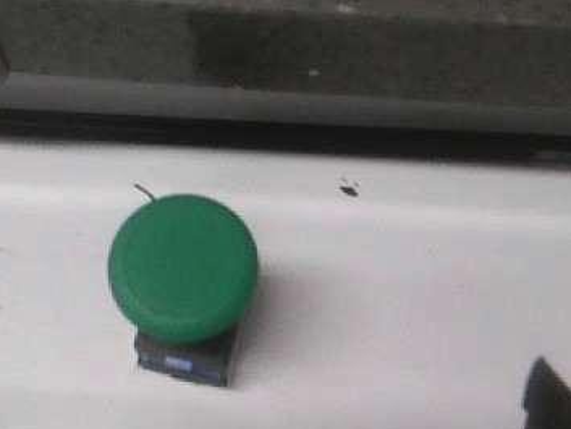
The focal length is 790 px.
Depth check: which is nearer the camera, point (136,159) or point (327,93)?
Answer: Point (327,93).
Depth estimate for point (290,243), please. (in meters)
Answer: About 0.28 m.
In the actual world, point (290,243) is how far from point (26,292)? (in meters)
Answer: About 0.09 m.
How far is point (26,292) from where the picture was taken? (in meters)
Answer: About 0.27 m.
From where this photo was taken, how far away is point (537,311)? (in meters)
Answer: About 0.28 m.
